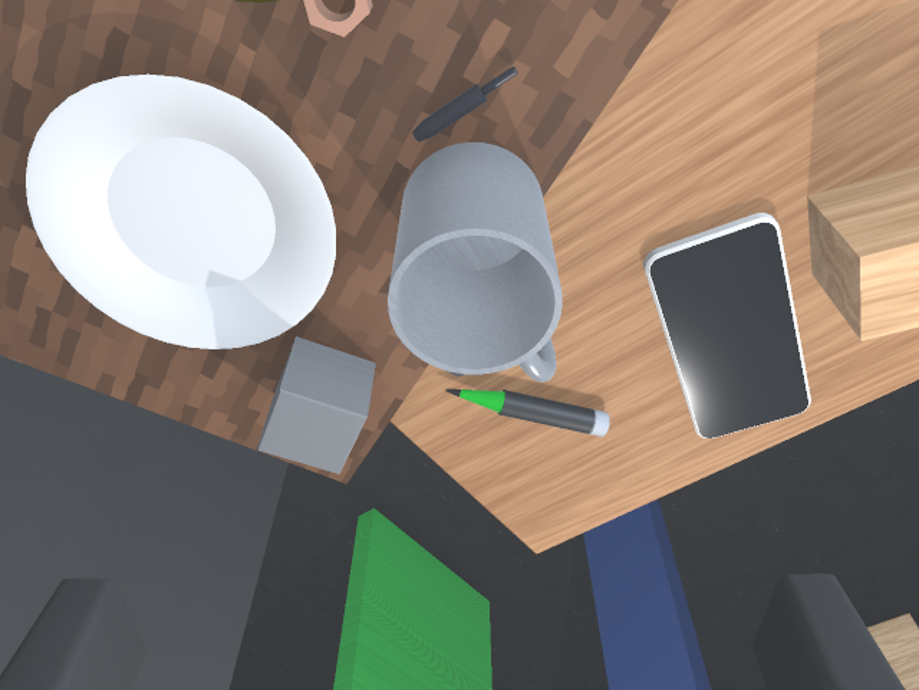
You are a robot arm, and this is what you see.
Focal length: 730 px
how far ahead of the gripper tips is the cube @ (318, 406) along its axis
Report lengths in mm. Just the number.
231
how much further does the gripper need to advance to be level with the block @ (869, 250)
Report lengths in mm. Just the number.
220
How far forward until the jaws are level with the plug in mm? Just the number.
269
